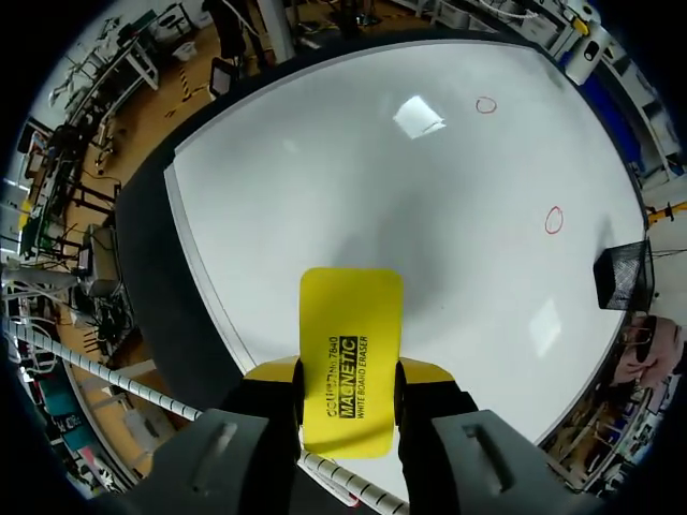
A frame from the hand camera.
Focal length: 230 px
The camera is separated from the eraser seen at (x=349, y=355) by 9.1 cm.
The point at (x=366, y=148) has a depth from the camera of 18.6 cm.
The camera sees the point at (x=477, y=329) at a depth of 16.9 cm.
